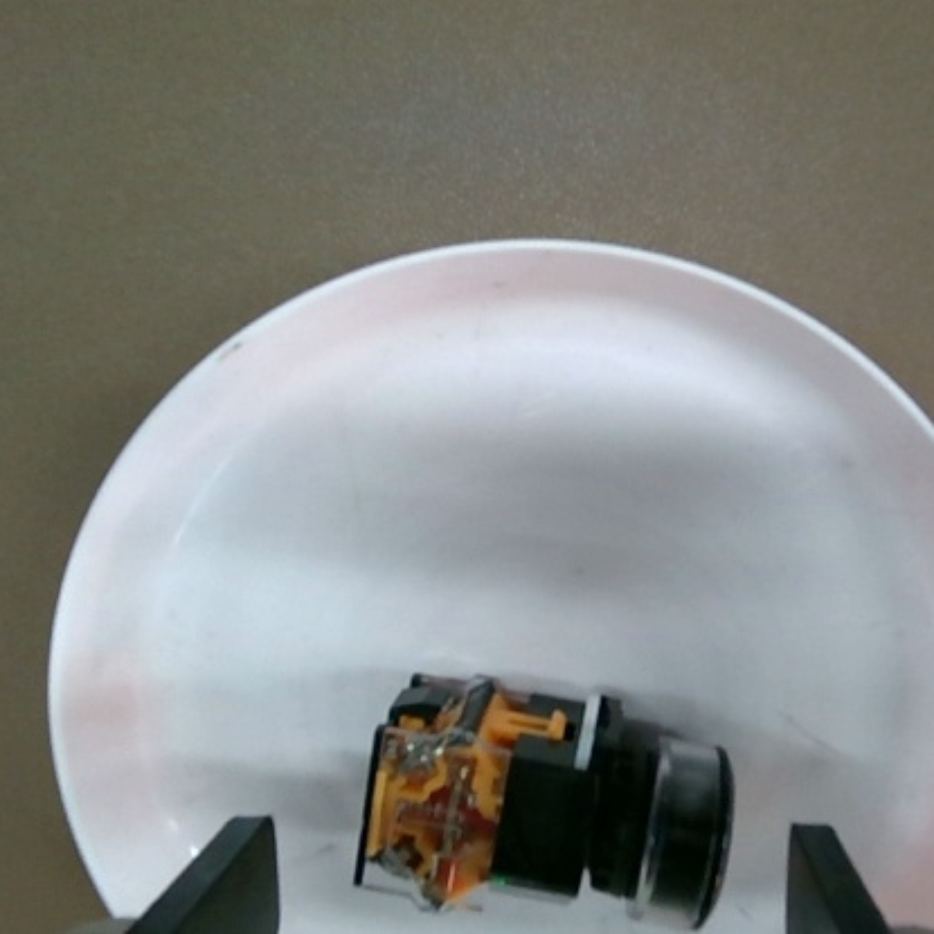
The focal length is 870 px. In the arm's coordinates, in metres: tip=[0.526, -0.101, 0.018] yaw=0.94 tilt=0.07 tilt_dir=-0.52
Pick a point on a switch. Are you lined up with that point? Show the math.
Switch: at (543, 795)
Where the gripper would land: (540, 845)
Gap right in the image ≈ 0.001 m
Gap up in the image ≈ 0.013 m
Image right, in the arm's axes = (cos(yaw), sin(yaw)) = (cos(0.94), sin(0.94)) = (0.590, 0.808)
Image up, in the arm's axes = (-sin(yaw), cos(yaw)) = (-0.808, 0.590)
Move = gap right * image right + gap up * image up = 0.001 * (0.590, 0.808) + 0.013 * (-0.808, 0.590) = (-0.010, 0.008) m
Target = tip + move = (0.526, -0.101) + (-0.010, 0.008) = (0.516, -0.093) m
Distance to move = sqrt((-0.010)^2 + 0.008^2) = 0.013 m
Lined up (within 0.02 m)? 0.013 < 0.02, so yes
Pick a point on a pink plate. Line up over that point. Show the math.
Pink plate: at (277, 525)
Where the gripper would land: (540, 845)
Gap right in the image ≈ -0.050 m
Gap up in the image ≈ 0.059 m
Image right, in the arm's axes = (cos(yaw), sin(yaw)) = (cos(0.94), sin(0.94)) = (0.590, 0.808)
Image up, in the arm's axes = (-sin(yaw), cos(yaw)) = (-0.808, 0.590)
Move = gap right * image right + gap up * image up = -0.050 * (0.590, 0.808) + 0.059 * (-0.808, 0.590) = (-0.077, -0.006) m
Target = tip + move = (0.526, -0.101) + (-0.077, -0.006) = (0.449, -0.107) m
Distance to move = sqrt((-0.077)^2 + (-0.006)^2) = 0.077 m
Lined up to begin with (within 0.02 m)? 0.077 >= 0.02, so no
